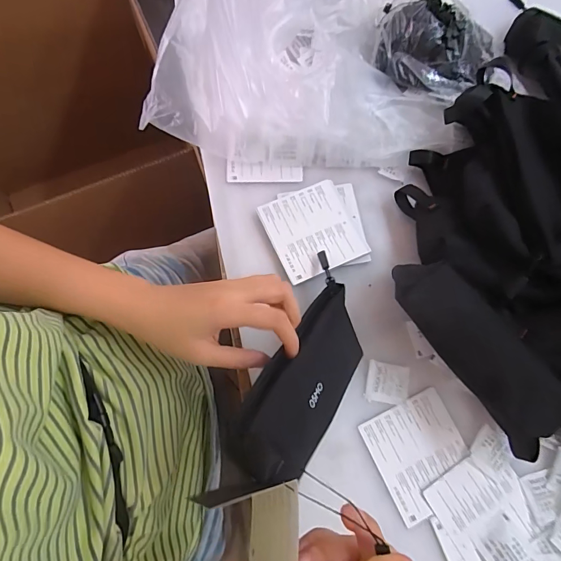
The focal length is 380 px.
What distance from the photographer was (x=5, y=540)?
0.198 meters

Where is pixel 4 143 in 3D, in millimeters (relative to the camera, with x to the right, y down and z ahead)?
(-701, -349, 957)

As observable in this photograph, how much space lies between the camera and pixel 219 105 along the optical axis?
407mm

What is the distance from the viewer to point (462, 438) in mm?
372

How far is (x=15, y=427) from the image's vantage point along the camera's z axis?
0.208m

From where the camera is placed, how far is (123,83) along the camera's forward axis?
0.925 meters

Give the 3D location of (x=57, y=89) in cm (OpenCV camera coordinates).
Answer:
(-53.8, -46.2, 91.0)

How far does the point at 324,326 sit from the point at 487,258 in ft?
0.550

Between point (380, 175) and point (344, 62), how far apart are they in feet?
0.416

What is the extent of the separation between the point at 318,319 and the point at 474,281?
0.528 feet

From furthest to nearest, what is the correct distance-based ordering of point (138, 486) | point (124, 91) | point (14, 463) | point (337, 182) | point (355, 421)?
1. point (124, 91)
2. point (337, 182)
3. point (355, 421)
4. point (138, 486)
5. point (14, 463)

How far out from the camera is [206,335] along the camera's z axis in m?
0.296

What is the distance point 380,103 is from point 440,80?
0.252 ft

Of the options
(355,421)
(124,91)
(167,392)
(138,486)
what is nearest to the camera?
(138,486)

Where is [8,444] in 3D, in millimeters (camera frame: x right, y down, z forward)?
(-146, 88, 202)

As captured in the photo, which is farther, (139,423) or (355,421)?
(355,421)

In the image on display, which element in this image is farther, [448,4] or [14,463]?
[448,4]

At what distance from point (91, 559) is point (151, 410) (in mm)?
103

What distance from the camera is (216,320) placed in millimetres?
288

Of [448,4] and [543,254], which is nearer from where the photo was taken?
[543,254]

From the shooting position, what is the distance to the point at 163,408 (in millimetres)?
326

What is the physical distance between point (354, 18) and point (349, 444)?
45.5 cm

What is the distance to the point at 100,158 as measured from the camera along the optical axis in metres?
1.055
